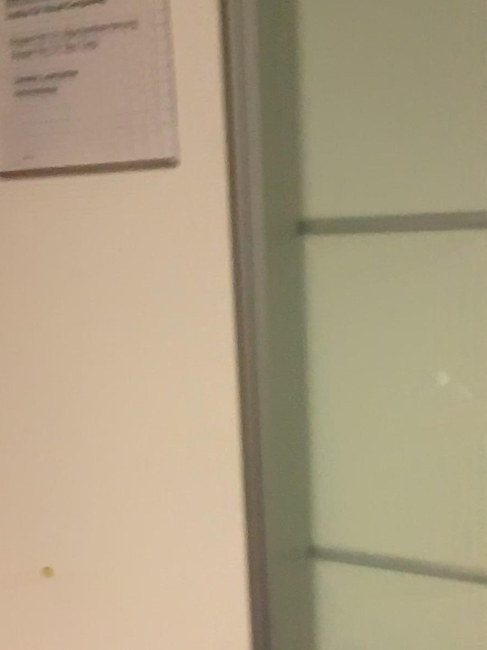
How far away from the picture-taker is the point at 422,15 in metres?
0.82

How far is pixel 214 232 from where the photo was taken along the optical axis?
32.6 inches

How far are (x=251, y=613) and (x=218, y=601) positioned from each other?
40mm

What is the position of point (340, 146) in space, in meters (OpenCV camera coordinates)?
(0.09, -0.17, 0.86)

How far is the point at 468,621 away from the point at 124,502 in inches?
14.9

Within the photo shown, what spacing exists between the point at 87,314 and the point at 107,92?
22 centimetres

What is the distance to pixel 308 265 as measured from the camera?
0.88 meters

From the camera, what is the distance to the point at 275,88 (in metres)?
0.87

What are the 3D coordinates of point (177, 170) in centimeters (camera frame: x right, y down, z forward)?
(-6, -14, 83)

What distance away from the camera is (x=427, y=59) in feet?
2.70

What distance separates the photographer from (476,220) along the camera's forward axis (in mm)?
824

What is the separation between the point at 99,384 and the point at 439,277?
359 mm

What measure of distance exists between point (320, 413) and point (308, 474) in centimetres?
7

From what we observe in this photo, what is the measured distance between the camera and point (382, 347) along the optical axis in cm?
88

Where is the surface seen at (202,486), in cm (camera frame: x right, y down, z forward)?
(-4, 16, 87)

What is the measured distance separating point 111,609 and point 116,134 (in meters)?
0.50

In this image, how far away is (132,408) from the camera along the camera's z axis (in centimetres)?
89

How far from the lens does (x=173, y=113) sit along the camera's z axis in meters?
0.82
